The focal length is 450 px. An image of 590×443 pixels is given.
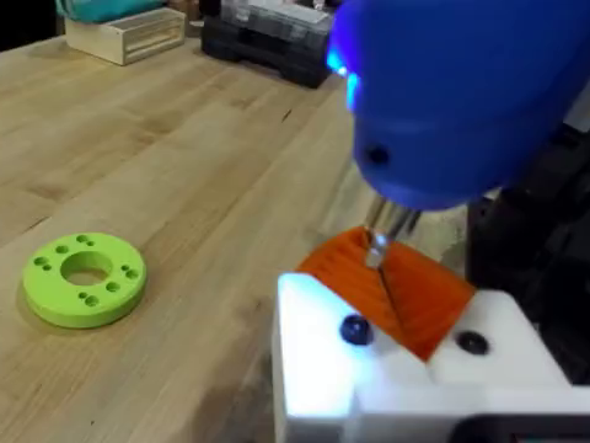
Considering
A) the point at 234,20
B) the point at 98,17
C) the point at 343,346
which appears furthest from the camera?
the point at 234,20

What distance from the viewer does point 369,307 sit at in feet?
0.460

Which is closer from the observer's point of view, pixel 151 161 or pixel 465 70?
pixel 465 70

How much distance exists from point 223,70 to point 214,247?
1.516ft

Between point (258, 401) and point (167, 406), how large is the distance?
0.061 meters

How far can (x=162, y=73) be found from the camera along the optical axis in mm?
706

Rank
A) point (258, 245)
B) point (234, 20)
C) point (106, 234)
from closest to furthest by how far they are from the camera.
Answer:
point (106, 234)
point (258, 245)
point (234, 20)

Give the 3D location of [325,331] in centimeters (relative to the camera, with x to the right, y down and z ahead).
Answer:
(0.8, 3.1, 12.8)

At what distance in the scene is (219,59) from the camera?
0.813 meters

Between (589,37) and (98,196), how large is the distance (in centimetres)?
42.8

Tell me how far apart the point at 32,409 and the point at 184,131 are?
0.392 meters

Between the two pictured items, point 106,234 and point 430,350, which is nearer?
point 430,350

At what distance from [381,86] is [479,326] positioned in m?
0.081

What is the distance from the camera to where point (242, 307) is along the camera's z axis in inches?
14.42

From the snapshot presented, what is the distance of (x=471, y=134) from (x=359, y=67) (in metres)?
0.025

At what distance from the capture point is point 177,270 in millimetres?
380

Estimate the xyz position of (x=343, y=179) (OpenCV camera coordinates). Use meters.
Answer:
(0.060, -0.054, 0.575)

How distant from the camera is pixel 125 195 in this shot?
443 mm

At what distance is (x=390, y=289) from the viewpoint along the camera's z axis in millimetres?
148

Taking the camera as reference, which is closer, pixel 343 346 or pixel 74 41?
pixel 343 346

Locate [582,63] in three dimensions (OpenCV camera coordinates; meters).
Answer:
(0.050, -0.027, 0.083)

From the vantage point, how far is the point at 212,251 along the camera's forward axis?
409mm

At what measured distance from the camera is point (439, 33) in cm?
8.0
